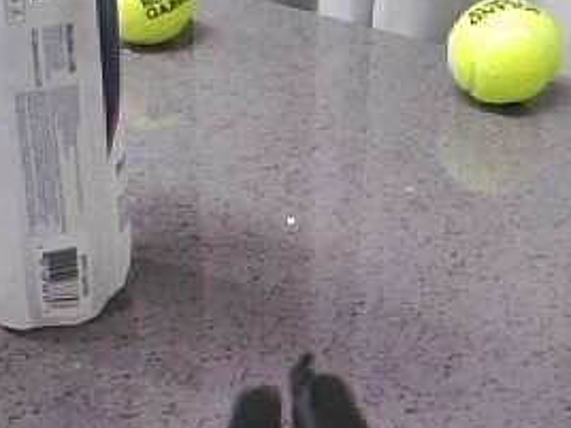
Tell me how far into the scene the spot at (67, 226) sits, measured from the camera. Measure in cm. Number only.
42.6
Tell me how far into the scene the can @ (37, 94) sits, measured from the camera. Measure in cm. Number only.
38.9
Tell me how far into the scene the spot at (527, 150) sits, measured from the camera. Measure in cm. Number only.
61.1
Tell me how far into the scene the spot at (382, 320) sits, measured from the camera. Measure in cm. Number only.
46.9
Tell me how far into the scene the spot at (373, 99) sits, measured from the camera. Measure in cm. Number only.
66.2
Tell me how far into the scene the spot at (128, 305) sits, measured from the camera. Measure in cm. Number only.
47.0
